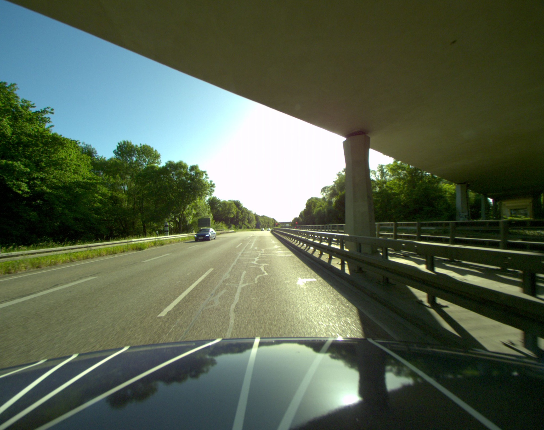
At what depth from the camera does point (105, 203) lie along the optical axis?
29.3m

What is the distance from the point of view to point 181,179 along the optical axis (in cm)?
3402

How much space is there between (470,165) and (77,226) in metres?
37.8

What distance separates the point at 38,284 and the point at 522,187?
199 feet

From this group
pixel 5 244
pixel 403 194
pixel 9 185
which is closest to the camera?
pixel 9 185

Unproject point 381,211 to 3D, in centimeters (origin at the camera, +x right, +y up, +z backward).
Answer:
(1864, 51, -3898)

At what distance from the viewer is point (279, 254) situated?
12.2 m

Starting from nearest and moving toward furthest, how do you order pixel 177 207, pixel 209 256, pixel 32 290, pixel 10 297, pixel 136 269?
pixel 10 297, pixel 32 290, pixel 136 269, pixel 209 256, pixel 177 207

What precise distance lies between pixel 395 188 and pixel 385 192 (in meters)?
1.67

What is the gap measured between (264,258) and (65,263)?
9.17 metres

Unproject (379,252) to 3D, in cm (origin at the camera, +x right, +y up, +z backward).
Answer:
(234, -85, -496)

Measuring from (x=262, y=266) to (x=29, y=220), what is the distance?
821 inches

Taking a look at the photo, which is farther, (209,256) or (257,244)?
(257,244)

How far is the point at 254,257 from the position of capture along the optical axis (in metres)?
11.4

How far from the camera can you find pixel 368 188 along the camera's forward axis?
357 inches

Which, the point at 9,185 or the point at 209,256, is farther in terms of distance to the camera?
the point at 9,185

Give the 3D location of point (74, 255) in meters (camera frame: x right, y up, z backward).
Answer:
(-9.84, -2.01, -10.05)

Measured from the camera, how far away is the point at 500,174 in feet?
77.3

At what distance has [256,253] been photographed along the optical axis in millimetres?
12910

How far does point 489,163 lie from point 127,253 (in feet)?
88.3

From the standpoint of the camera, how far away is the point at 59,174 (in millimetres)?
17908

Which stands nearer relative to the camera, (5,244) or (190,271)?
(190,271)

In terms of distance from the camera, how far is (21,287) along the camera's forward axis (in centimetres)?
604
